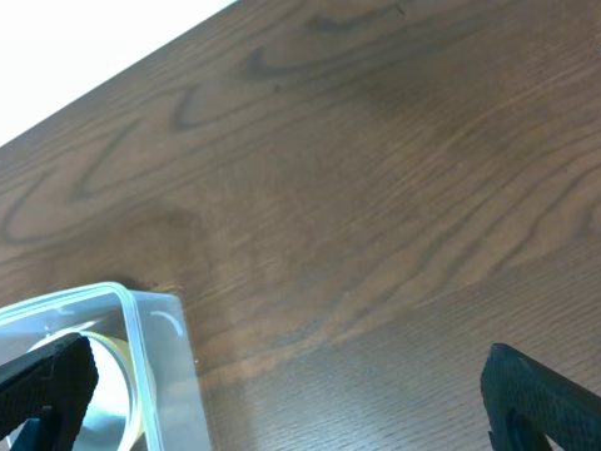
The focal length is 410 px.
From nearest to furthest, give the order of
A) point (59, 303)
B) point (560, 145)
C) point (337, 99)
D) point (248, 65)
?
point (59, 303) → point (560, 145) → point (337, 99) → point (248, 65)

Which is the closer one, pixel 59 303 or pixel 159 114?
pixel 59 303

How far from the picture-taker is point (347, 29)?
38.3 centimetres

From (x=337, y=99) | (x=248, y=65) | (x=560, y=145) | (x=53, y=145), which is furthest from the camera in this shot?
(x=53, y=145)

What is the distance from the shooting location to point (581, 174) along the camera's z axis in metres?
0.320

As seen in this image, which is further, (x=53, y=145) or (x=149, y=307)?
(x=53, y=145)

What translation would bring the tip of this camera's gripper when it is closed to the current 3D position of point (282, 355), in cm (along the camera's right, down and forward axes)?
(-1.2, 7.7, 25.6)

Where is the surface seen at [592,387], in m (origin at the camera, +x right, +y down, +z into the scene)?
(0.209, 0.116, 0.297)

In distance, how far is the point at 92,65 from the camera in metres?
0.419

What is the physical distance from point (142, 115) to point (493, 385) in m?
0.421

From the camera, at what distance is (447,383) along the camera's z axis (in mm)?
319

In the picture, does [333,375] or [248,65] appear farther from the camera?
[248,65]

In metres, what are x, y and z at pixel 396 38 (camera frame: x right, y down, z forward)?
(0.087, -0.170, 0.371)

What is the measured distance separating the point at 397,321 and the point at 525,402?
260 mm

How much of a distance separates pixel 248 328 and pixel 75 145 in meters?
0.282

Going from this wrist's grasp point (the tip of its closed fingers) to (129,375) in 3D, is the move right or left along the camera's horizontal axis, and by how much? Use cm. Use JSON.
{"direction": "left", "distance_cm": 12.9}

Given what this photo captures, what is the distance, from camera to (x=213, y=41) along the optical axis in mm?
416

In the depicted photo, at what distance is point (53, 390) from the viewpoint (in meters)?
0.079

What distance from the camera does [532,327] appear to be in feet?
1.021

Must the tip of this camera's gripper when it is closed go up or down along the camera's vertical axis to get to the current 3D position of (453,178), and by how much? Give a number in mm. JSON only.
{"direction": "up", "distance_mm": 73}

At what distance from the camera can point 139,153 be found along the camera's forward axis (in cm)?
41.6

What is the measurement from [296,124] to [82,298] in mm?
235

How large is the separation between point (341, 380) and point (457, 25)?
32.1 centimetres

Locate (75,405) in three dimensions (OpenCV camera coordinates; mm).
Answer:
(-50, 40, 88)

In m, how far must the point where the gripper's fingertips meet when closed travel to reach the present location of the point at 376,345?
0.257

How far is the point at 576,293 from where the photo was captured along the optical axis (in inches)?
12.14

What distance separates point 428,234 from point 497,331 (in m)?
0.089
